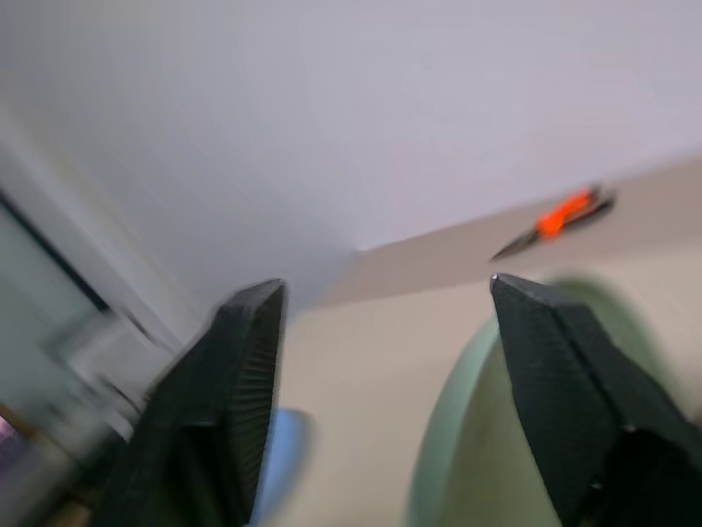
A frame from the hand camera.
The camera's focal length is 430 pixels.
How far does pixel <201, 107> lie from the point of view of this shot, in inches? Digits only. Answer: 34.5
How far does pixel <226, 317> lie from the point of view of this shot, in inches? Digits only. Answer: 2.9
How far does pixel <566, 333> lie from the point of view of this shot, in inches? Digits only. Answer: 2.8
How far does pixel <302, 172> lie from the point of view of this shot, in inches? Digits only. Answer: 33.6
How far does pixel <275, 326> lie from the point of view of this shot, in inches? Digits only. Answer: 3.5
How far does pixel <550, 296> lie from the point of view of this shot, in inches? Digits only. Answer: 3.1
